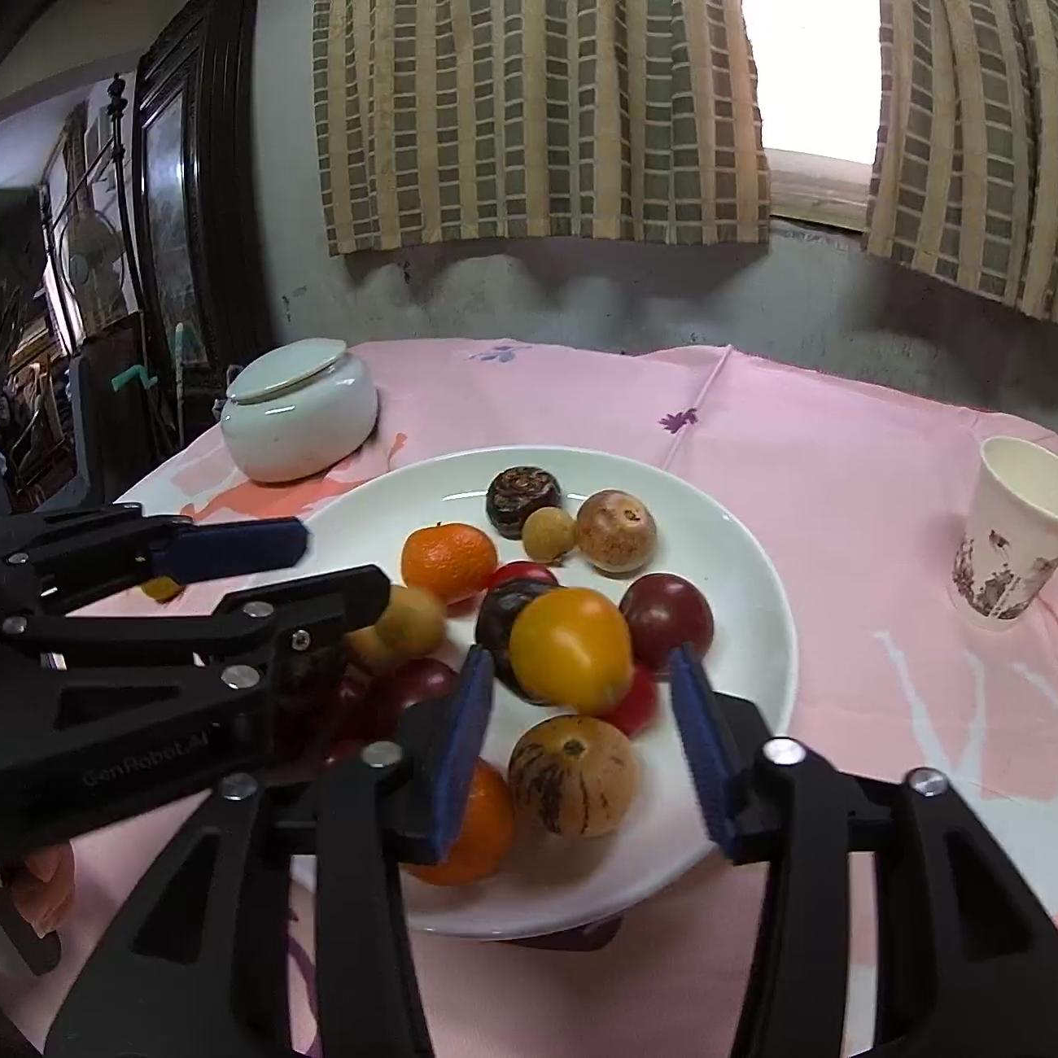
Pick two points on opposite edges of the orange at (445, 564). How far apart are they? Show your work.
Real span ≈ 3.5 cm
Opposite edges: (433, 594), (464, 524)
Span in the image = √((464 − 433)² + (594 − 524)²) = 77 px
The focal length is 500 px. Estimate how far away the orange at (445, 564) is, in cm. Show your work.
Distance = focal length × real span / span in the image = 500 × 3.5 / 77 = 22.7 cm
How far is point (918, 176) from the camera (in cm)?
45.4
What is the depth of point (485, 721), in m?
0.108
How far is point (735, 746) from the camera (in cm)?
8.2
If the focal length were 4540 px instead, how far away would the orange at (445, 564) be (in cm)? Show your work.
Distance = focal length × real span / span in the image = 4540 × 3.5 / 77 = 206.4 cm
